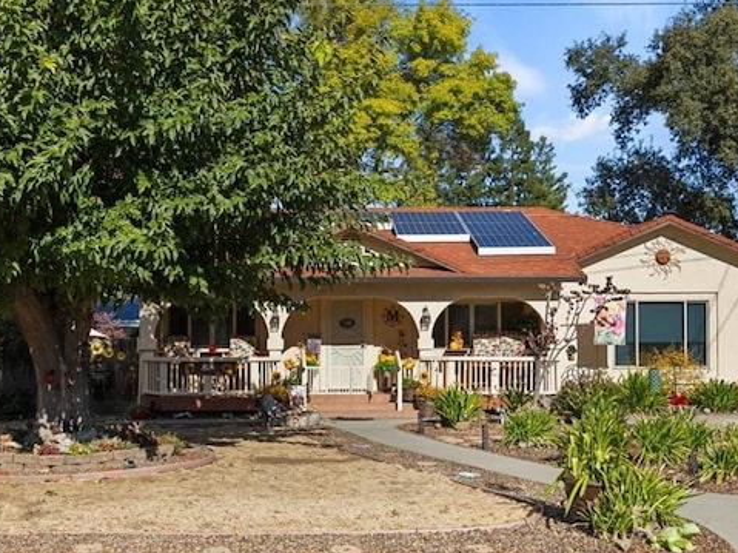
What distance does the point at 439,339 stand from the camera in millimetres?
21350

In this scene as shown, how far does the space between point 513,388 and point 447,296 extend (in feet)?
7.22

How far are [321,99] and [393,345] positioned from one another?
10868 mm

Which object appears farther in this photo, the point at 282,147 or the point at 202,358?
the point at 202,358

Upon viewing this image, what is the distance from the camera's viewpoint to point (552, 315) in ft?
64.0

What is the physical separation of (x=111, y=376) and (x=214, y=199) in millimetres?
13085

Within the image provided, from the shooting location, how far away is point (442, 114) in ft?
119

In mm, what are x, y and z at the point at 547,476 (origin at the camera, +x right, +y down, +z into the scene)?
(2002, 2243, 11157)

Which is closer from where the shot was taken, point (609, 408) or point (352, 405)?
point (609, 408)

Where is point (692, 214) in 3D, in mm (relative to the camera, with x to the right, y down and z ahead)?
(12132, -2311, 37367)

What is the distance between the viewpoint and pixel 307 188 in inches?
414

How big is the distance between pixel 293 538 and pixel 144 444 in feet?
15.7

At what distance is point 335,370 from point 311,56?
9.73 m

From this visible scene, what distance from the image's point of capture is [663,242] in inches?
836

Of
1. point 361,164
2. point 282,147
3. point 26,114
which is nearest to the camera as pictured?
point 26,114

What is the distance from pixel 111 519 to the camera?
8.64 m

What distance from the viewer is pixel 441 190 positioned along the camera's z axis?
4744cm

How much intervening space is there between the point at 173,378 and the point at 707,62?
22211 mm

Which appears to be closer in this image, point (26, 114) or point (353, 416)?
point (26, 114)

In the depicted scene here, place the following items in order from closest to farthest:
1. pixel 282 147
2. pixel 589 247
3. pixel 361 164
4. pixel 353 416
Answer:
1. pixel 282 147
2. pixel 361 164
3. pixel 353 416
4. pixel 589 247

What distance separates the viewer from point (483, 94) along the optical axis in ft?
120

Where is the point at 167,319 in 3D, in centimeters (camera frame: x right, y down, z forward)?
(-420, 90, 2080)

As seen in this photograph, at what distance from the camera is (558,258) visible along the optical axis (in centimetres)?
2069
